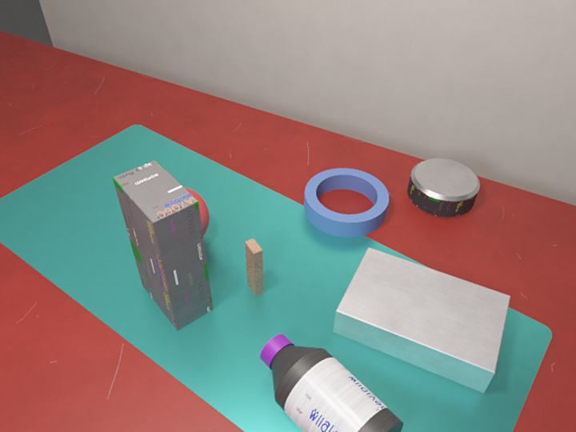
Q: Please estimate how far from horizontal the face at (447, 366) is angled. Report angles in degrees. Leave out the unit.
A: 90
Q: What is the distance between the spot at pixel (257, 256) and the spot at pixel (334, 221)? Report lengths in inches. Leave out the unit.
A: 5
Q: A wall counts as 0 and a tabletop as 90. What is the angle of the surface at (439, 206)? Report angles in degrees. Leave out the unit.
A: 0
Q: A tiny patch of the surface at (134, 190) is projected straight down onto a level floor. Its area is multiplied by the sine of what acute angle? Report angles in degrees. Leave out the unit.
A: 90
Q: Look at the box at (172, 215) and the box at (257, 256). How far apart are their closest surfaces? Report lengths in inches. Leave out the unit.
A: 2
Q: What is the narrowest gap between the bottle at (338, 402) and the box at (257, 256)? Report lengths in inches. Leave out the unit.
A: 3
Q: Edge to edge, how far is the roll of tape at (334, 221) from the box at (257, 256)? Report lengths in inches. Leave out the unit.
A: 4
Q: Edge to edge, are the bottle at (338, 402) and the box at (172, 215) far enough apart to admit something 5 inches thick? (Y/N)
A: N
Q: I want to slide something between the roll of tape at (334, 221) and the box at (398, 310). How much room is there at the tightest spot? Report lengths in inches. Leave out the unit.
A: 2
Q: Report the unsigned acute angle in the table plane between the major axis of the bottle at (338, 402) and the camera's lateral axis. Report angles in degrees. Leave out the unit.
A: 48
